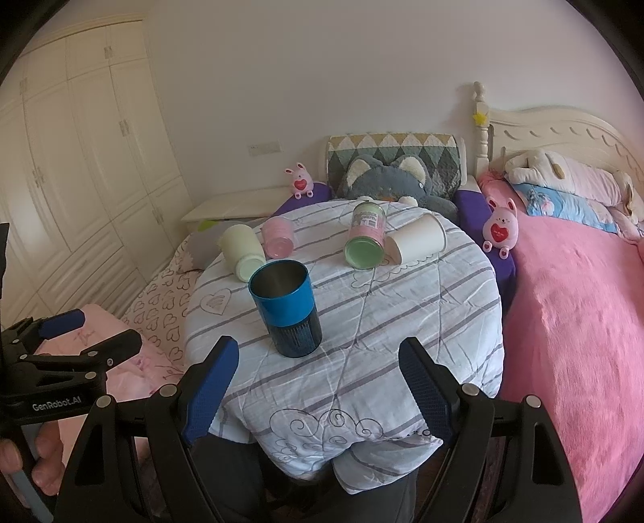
Compared with the round cloth-covered table at (423, 322), is the grey cat cushion at (387, 177) closer to the camera? -> no
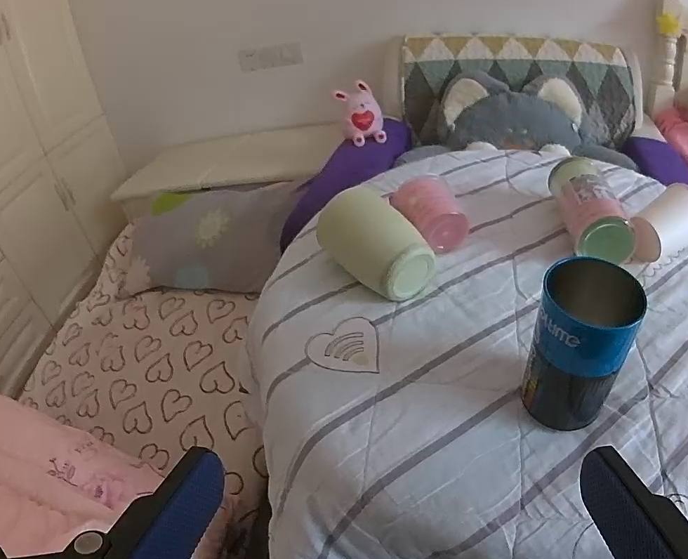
Compared with the heart-print mattress at (142, 356), is the blue cup at (585, 345) closer to the camera? -> yes
